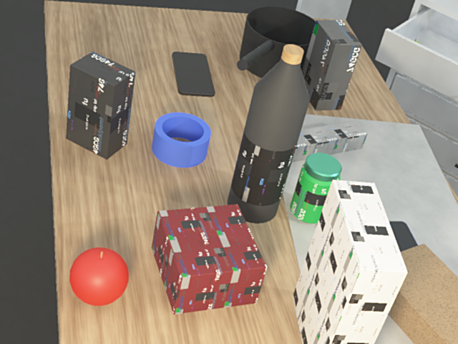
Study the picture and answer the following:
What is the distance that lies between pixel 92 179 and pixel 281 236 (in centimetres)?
33.3

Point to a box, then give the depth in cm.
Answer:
(330, 140), 144.0 cm

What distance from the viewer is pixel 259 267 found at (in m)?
1.090

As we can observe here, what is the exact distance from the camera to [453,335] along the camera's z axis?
1.089 metres

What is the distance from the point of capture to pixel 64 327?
3.434 feet

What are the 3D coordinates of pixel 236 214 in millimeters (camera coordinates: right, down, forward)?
(12, 65, 1169)

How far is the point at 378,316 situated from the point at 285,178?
1.141ft

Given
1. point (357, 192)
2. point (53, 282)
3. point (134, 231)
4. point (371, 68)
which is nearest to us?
point (357, 192)

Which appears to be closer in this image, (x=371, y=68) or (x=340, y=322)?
(x=340, y=322)

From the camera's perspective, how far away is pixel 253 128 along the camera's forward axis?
1.178m

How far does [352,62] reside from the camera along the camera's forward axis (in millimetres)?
1528

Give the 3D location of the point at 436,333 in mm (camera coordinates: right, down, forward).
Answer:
(297, 230, 1088)

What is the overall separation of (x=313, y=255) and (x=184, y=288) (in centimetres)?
18.7

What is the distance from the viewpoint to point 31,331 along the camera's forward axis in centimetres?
177.0

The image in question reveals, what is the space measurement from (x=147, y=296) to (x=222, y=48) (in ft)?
2.500

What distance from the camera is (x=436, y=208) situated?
1400 millimetres

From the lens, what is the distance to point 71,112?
132.4 cm

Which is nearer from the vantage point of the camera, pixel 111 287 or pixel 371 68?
pixel 111 287
